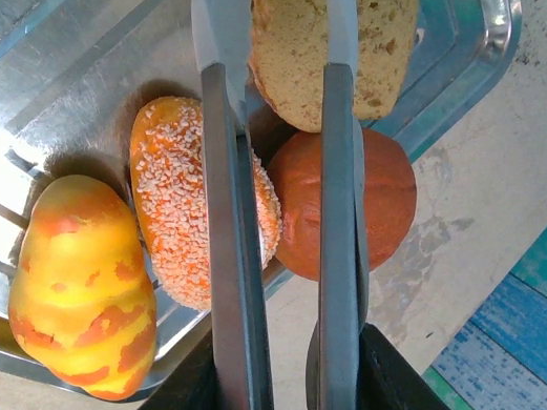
Which of these is closer to the viewer: the brown bun or the sprinkled roll located at (x=171, y=198)?
A: the sprinkled roll B: the brown bun
A
width of the yellow roll located at (x=82, y=283)?
A: 6.3 centimeters B: 10.2 centimeters
A
Hey, which is nearer the camera, the grey tray or the tan bread?
A: the tan bread B: the grey tray
B
Report the point-to-point distance between the tan bread located at (x=382, y=20) and the brown bun located at (x=386, y=202).
A: 5.1 centimeters B: 8.8 centimeters
B
Depth of the yellow roll located at (x=82, y=283) from the viewer?
A: 16.9 centimeters B: 38.1 centimeters C: 25.4 centimeters D: 11.3 centimeters
A
